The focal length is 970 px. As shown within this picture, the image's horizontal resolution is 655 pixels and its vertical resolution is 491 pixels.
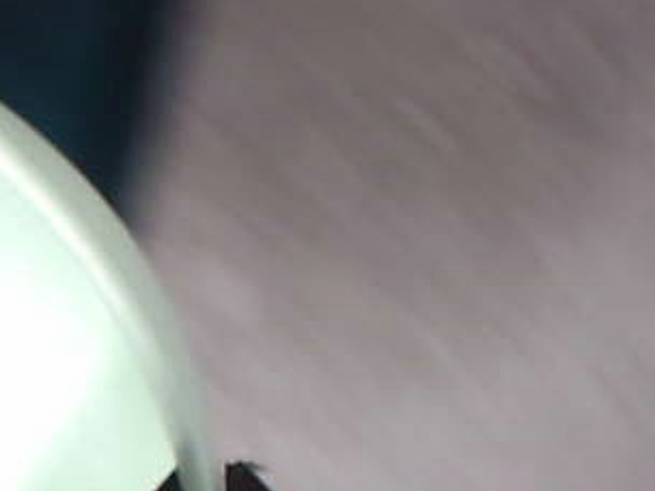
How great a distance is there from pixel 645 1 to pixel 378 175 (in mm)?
81

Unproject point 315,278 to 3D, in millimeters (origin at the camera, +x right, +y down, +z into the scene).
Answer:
(-3, 9, 276)

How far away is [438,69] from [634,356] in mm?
93

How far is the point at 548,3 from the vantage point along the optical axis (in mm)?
270

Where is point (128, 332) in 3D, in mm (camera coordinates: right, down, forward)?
(-21, 9, 102)

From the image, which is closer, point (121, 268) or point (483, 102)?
point (121, 268)

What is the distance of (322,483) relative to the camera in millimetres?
277

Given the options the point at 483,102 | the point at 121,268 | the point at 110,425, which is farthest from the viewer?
the point at 483,102

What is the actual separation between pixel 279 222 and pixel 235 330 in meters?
0.033

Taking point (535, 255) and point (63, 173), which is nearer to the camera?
point (63, 173)

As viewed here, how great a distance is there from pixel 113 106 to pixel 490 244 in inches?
4.41

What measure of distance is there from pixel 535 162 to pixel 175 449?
0.186 meters

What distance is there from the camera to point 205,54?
0.276 meters

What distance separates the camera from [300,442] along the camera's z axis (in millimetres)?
277

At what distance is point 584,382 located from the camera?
27.2 cm

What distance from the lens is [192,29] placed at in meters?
0.274

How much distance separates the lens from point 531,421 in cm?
27.3

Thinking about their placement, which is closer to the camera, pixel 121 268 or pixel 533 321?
pixel 121 268

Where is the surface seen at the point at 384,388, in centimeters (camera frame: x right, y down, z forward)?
(1.6, 4.0, 27.5)

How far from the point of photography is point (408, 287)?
27.4 cm

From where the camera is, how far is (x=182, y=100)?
276 mm

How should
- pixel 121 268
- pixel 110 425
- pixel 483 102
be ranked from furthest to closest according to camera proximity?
pixel 483 102 > pixel 110 425 > pixel 121 268

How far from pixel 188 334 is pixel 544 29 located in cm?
12.8
